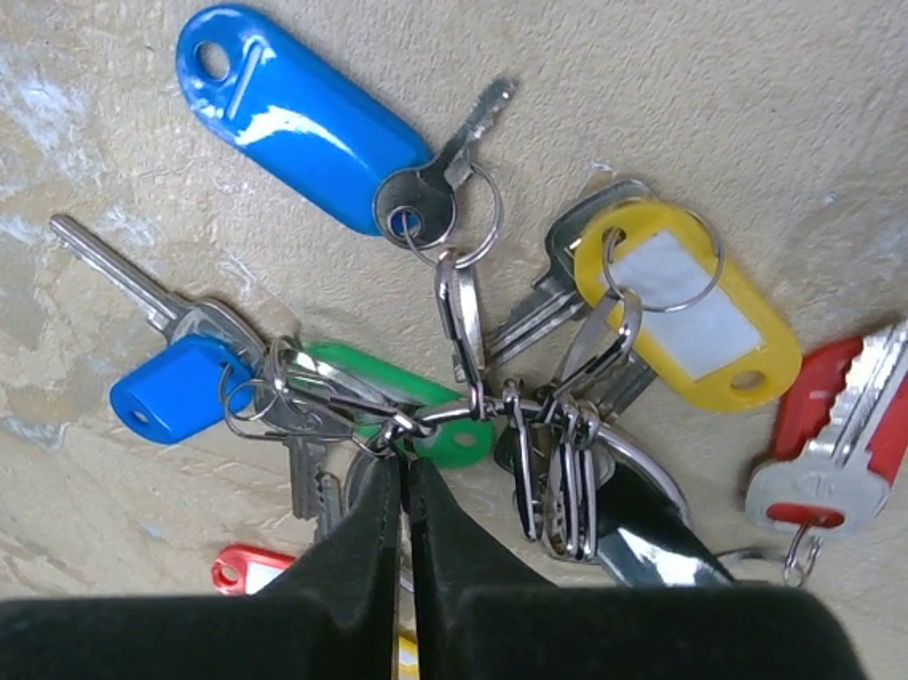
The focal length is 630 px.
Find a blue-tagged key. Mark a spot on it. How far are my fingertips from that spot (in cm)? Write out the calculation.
Where the fingertips would meet: pixel (403, 458), depth ≈ 15.0 cm
Blue-tagged key: pixel (275, 102), depth ≈ 10.3 cm
Forward = object depth − fingertip depth = 10.3 − 15.0 = -4.7 cm
Right of the fingertips ≈ -2.1 cm
Down from the fingertips ≈ -6.3 cm
Total distance = √(forward² + right² + down²) = √((-4.7)² + (-2.1)² + (-6.3)²) = 8.1 cm
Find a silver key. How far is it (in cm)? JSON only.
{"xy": [420, 192], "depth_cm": 10.7}
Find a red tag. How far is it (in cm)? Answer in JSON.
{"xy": [806, 403], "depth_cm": 11.8}
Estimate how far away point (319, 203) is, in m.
0.113
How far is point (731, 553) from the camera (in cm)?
15.0
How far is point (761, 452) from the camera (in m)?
0.130
